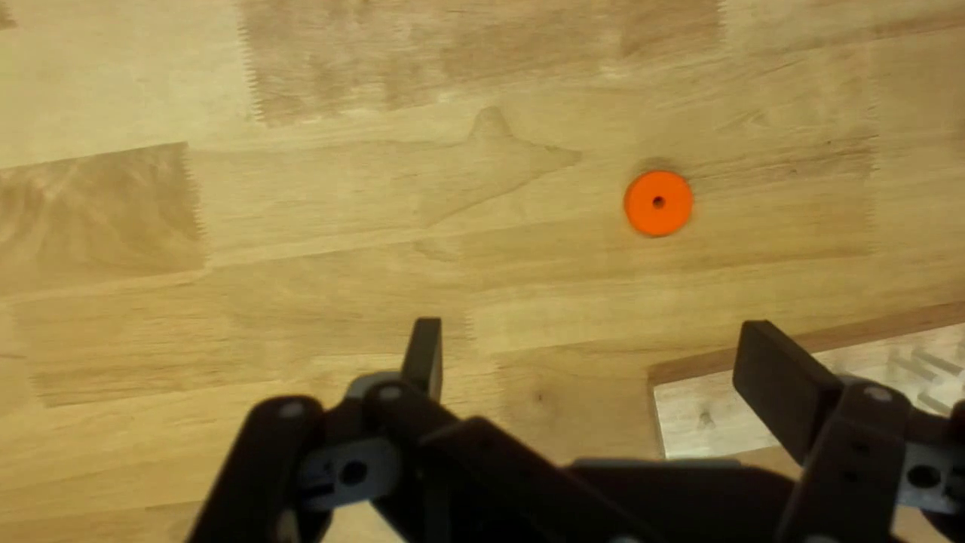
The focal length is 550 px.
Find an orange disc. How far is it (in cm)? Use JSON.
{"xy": [642, 214], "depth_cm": 32.5}
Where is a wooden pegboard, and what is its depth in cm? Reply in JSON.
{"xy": [717, 423], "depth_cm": 34.7}
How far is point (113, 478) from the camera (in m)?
0.375
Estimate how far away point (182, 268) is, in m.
0.348
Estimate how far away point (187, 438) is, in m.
0.368
